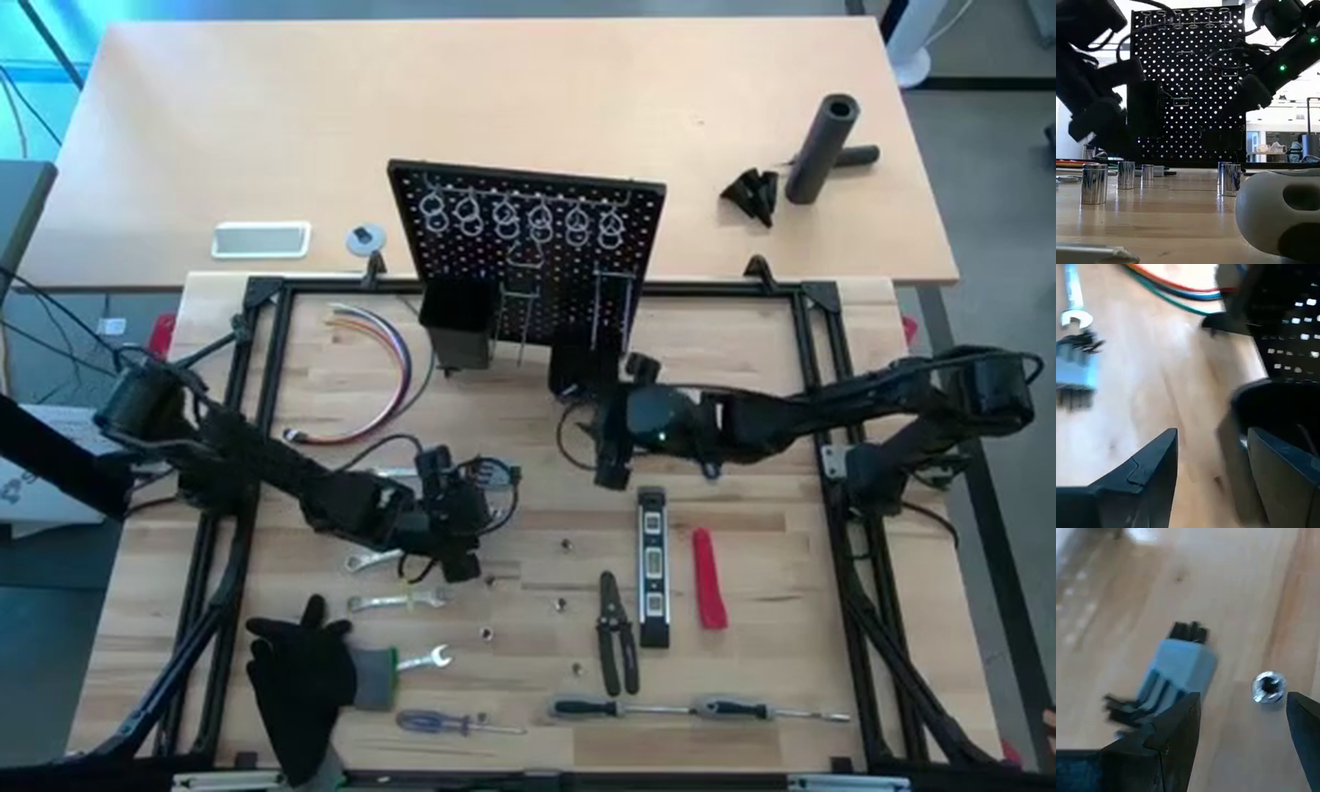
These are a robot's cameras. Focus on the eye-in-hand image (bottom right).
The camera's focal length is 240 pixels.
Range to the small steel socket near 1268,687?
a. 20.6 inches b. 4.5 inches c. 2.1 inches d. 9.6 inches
b
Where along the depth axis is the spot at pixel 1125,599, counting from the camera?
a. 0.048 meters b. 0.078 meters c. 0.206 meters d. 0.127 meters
c
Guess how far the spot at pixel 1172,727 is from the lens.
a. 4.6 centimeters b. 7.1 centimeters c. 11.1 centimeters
b
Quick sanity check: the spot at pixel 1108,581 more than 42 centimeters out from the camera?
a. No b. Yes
a
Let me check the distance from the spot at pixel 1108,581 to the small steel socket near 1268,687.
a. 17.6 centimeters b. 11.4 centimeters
a
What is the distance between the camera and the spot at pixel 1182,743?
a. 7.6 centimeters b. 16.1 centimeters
a
